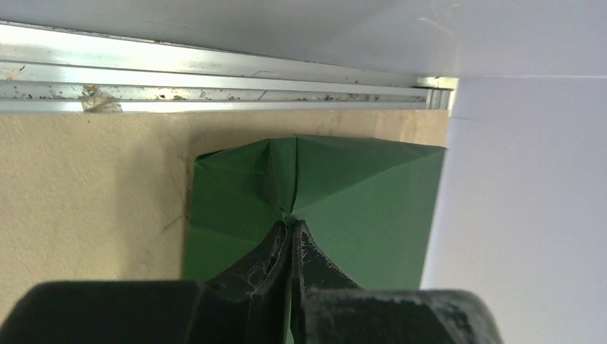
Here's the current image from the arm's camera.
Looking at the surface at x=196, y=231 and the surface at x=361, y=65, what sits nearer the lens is the surface at x=196, y=231.
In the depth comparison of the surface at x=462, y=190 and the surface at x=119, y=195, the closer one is the surface at x=119, y=195.
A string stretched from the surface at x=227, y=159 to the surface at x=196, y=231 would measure 5.4 centimetres.
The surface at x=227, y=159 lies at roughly 19.1 centimetres from the camera.
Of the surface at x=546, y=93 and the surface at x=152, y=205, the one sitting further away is the surface at x=546, y=93.
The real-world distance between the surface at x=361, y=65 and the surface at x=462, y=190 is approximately 29.5 centimetres.
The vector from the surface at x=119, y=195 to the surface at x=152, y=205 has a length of 2.0 centimetres.
